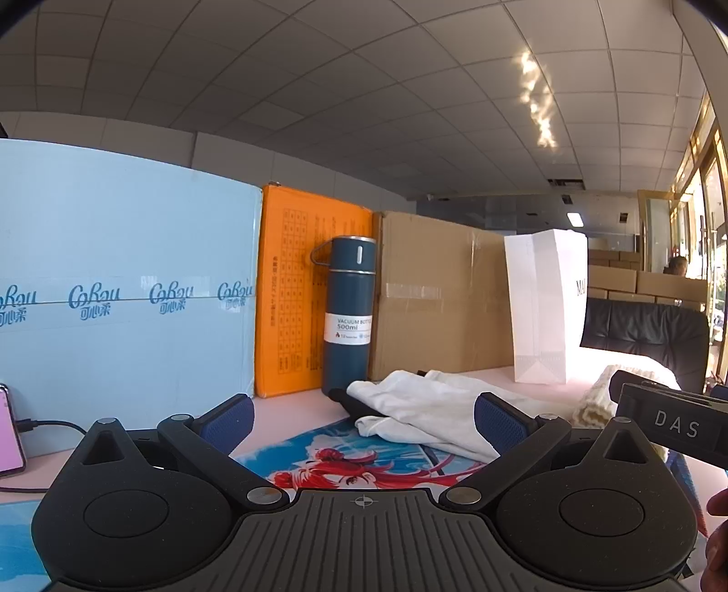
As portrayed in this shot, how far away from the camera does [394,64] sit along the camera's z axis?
2.171 m

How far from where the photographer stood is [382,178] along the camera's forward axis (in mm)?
5115

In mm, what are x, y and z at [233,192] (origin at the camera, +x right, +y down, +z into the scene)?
(-158, -143, 365)

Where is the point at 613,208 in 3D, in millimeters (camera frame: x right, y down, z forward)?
(3918, -1665, 4153)

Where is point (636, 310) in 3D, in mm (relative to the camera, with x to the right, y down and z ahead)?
(1447, -14, 1392)

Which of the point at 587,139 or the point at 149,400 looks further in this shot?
the point at 587,139

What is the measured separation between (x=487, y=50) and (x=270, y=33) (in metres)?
1.566

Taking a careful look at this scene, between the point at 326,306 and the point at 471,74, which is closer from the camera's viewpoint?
the point at 326,306

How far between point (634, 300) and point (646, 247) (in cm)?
248.8

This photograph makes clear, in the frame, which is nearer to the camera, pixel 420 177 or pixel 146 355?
pixel 146 355

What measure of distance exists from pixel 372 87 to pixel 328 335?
294.2 centimetres

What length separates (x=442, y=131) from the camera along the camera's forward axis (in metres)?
3.335

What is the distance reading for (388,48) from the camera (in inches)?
76.97

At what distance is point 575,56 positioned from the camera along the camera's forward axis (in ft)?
5.099

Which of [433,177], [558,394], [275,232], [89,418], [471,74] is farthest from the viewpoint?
[433,177]

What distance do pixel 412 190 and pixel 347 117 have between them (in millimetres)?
2590

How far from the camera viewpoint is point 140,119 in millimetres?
2726

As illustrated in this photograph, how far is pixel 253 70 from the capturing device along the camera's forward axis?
2230 millimetres

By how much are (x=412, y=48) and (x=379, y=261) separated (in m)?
2.359

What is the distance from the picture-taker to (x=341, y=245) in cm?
44.4

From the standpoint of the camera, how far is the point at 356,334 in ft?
1.497

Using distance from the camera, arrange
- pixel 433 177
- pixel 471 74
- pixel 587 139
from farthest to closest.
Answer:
pixel 433 177
pixel 587 139
pixel 471 74

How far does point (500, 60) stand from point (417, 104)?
107.1 cm
